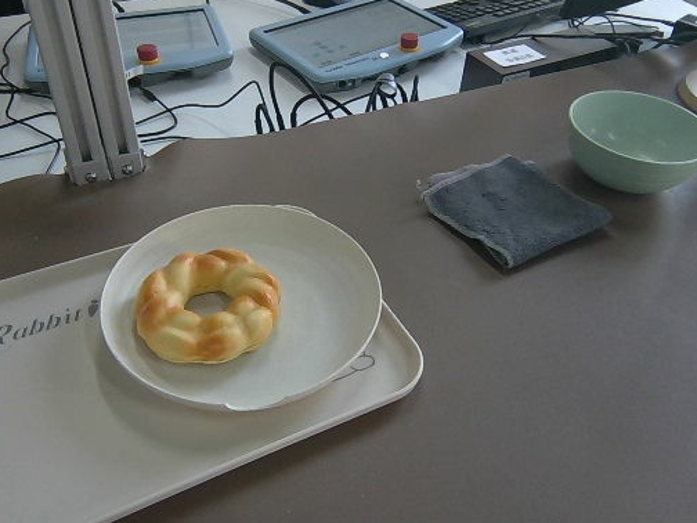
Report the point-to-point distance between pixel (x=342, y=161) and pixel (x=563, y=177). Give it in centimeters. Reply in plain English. Estimated: 22.0cm.
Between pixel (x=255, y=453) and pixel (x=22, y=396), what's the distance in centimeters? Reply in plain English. Roughly 16.3cm.
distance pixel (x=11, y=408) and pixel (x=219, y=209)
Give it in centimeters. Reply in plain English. It comes to 21.2cm.
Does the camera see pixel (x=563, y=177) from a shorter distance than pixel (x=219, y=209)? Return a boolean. False
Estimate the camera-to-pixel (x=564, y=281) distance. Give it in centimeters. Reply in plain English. It's roughly 52.8cm from the lens.
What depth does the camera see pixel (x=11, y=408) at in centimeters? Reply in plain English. Depth: 41.0cm.
